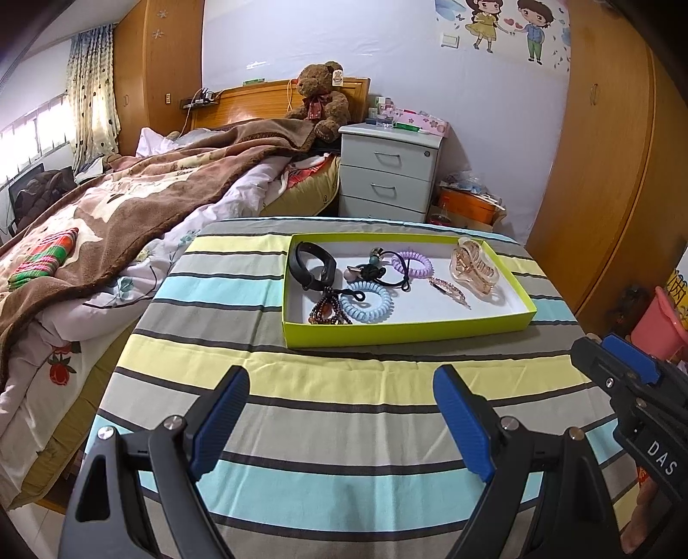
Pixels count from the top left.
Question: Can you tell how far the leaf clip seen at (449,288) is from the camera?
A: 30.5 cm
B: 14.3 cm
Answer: A

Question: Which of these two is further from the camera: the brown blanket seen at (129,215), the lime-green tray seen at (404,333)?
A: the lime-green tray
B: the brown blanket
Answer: B

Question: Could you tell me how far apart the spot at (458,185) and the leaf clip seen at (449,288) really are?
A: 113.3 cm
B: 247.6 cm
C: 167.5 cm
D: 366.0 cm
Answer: A

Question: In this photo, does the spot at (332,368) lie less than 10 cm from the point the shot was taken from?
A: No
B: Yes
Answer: A

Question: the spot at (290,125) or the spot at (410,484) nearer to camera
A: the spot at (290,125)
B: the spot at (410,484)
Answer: B

